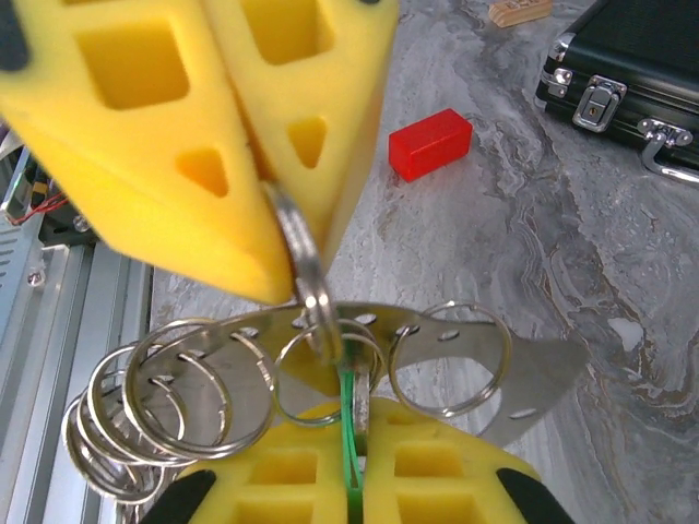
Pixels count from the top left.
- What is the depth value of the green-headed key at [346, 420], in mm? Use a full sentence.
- The green-headed key at [346, 420] has a depth from the camera of 73 mm.
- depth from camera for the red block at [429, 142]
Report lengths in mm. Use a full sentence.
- The z-distance from the camera to the red block at [429, 142] is 321 mm.
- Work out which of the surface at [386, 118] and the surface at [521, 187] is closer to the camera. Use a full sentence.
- Of the surface at [386, 118] and the surface at [521, 187], the lower depth value goes to the surface at [521, 187].
